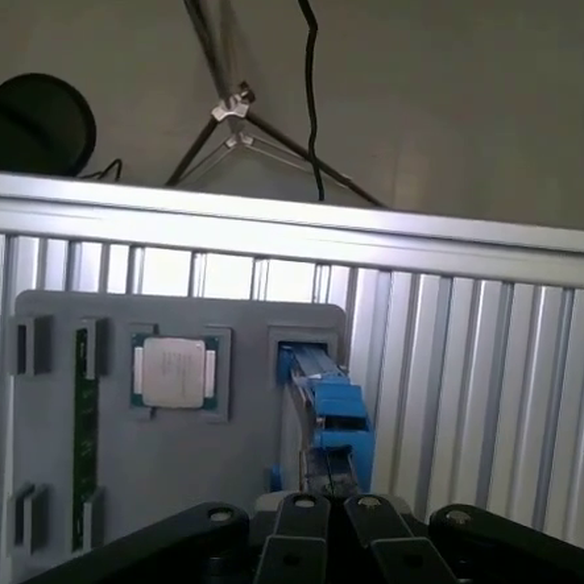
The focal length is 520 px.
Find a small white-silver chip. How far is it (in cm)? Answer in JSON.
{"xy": [173, 360], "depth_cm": 31.5}
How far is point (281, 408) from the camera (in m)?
0.326
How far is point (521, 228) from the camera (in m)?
0.339
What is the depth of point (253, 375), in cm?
32.6
